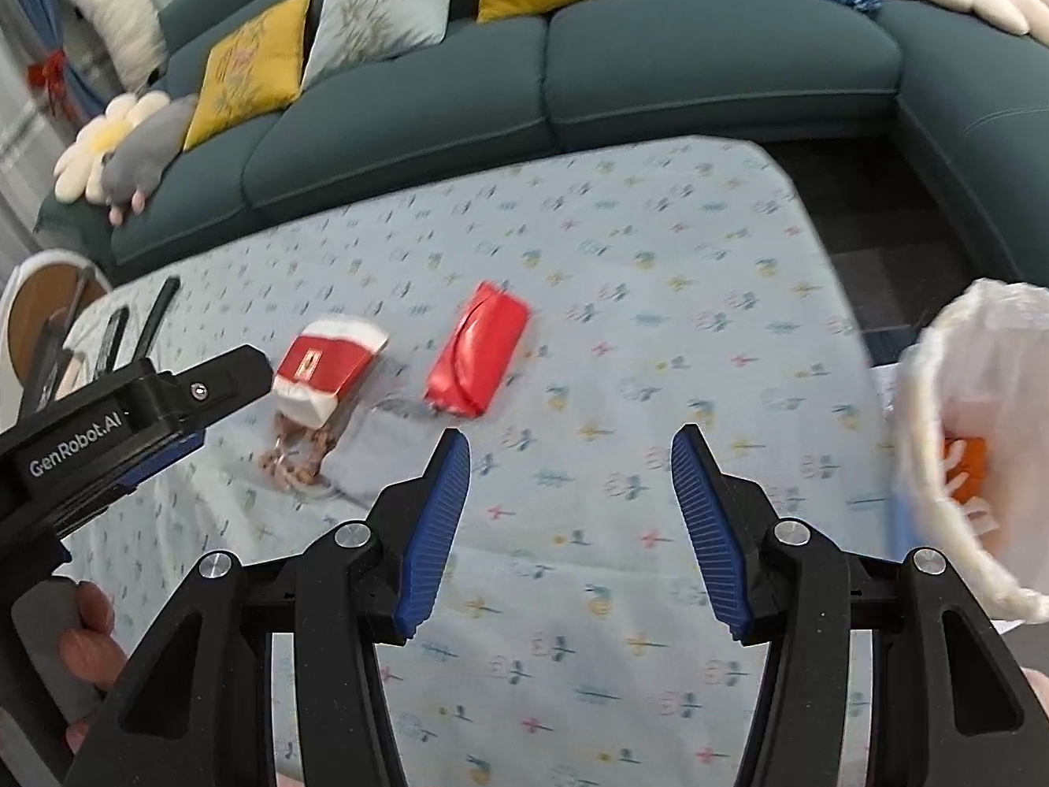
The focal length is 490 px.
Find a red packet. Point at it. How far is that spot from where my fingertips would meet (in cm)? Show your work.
Where the fingertips would meet: at (574, 455), depth ≈ 12.9 cm
Red packet: at (468, 372), depth ≈ 32.9 cm
Forward = object depth - fingertip depth = 32.9 - 12.9 = 20.0 cm
Right of the fingertips ≈ -7.0 cm
Down from the fingertips ≈ -0.1 cm
Total distance = √(forward² + right² + down²) = √(20.0² + (-7.0)² + (-0.1)²) = 21.2 cm
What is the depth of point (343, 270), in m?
0.475
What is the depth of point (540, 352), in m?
0.361
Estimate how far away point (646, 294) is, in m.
0.372
